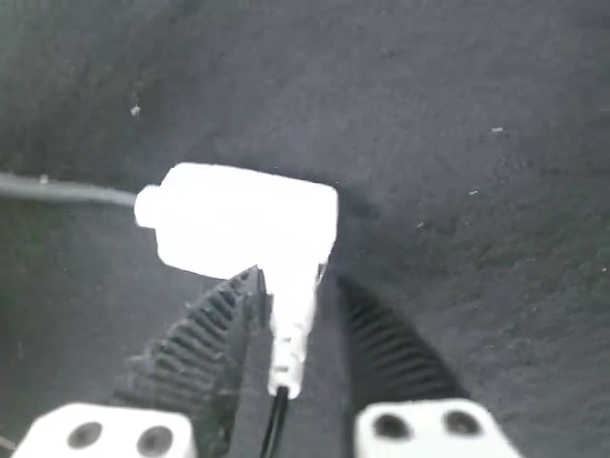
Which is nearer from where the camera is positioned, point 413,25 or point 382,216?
point 413,25

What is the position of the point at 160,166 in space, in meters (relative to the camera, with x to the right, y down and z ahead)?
(-0.044, -0.018, 0.136)

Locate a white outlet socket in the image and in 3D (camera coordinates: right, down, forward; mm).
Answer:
(238, 229), at (-18, 2, 128)

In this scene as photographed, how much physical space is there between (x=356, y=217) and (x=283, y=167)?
0.03m

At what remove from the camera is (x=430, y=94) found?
0.398 feet

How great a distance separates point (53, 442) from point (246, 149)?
88mm

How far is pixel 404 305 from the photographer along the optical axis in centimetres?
15.5

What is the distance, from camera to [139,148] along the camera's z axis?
0.13 metres

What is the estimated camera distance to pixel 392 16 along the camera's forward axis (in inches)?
4.43

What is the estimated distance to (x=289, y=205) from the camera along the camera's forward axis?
0.413 ft

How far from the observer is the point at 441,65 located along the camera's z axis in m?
0.12

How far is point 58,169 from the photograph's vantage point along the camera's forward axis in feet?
0.45

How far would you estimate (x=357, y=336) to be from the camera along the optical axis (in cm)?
10.0

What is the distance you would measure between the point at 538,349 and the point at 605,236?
0.05 meters

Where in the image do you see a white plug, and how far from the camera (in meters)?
(291, 328), 0.119 meters

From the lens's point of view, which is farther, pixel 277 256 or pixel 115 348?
pixel 115 348

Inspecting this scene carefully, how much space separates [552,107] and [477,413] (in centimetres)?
8.9

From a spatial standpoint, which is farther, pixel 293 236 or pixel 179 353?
pixel 293 236

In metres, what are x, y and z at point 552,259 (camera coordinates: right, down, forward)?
(0.083, 0.012, 0.143)
